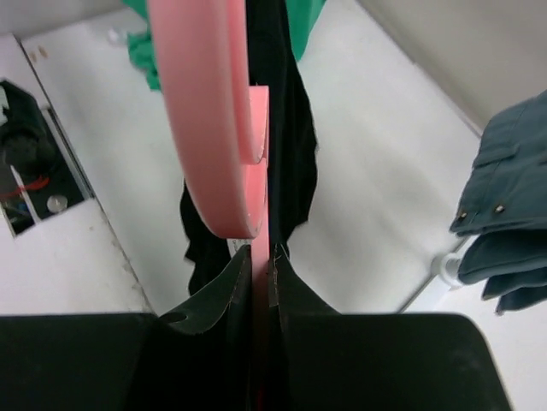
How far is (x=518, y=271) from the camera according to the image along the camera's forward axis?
0.922ft

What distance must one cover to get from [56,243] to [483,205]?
0.578 m

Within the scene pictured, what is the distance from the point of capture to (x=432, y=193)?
630 mm

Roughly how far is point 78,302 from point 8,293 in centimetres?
10.0

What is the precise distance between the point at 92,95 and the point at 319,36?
18.95 inches

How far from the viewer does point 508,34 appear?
0.578m

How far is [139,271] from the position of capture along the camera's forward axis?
0.519 m

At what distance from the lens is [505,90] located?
24.79 inches

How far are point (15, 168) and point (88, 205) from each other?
112mm

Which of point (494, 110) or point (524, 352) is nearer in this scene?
point (524, 352)

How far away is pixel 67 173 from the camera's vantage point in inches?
22.03

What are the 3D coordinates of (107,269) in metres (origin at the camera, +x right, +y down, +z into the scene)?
(-0.257, 0.094, 0.514)

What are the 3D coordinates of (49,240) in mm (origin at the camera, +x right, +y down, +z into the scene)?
(-350, 50, 520)

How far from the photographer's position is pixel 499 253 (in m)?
0.299

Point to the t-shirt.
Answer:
(290, 145)

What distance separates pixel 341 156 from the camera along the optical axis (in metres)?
0.634

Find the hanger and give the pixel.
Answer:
[206, 112]

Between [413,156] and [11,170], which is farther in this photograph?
[413,156]
